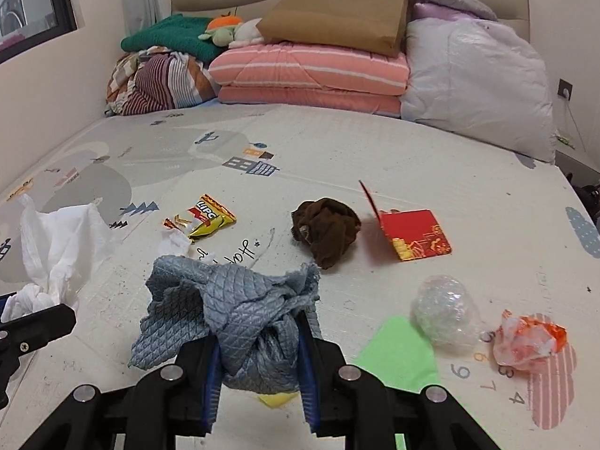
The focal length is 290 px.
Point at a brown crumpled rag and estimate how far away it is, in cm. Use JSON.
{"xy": [326, 231], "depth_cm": 31.8}
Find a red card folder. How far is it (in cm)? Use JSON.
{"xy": [415, 236], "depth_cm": 36.2}
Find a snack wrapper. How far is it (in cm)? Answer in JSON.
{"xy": [208, 222], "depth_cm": 39.3}
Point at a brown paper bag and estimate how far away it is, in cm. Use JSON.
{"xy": [335, 19], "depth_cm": 57.7}
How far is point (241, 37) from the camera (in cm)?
78.7
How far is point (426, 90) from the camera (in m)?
0.565
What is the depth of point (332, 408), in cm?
6.7
